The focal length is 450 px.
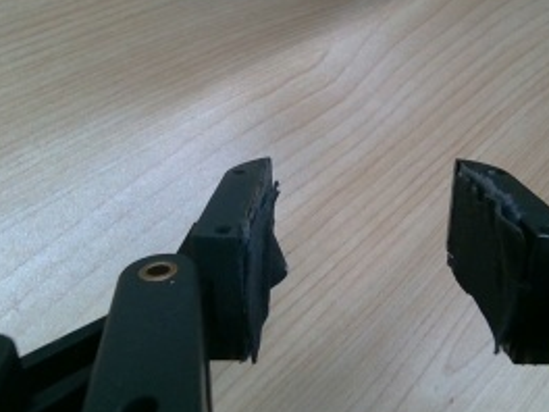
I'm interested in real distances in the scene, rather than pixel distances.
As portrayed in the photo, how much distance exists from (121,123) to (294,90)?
67mm

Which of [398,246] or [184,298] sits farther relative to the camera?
[398,246]

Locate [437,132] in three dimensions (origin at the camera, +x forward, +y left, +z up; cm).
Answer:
(19.8, -7.4, 3.3)

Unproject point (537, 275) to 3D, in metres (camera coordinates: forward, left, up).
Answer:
(0.071, -0.043, -0.012)

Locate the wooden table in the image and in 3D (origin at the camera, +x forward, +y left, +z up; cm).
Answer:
(34, 96), at (15.6, 7.9, 3.6)

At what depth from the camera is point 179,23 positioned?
7.03 inches

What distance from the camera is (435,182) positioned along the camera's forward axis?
18.9cm

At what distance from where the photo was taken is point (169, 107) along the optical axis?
6.60 inches

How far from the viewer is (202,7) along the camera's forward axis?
0.601ft

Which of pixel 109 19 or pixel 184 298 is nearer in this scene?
pixel 184 298

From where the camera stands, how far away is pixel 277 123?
17.7 centimetres

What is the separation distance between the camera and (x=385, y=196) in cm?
18.1

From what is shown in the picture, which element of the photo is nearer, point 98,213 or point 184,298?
point 184,298

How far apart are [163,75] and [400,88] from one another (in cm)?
10.2

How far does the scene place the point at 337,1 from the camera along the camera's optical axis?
0.668 ft

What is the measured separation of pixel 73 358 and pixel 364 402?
0.373 feet

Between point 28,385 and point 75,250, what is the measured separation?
8.6cm

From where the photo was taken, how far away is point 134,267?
0.249ft
